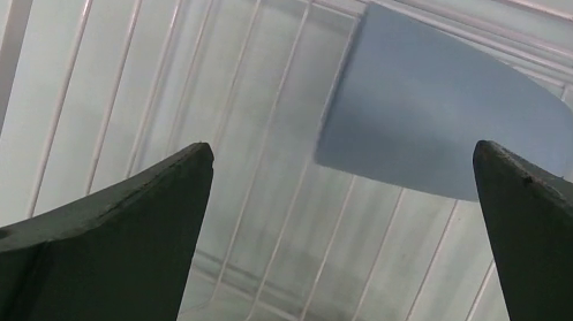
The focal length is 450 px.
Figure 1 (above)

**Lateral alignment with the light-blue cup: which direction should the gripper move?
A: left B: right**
B: right

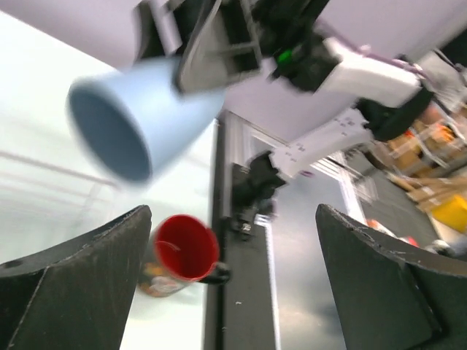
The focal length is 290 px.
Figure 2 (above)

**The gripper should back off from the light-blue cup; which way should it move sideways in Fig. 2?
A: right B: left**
A: right

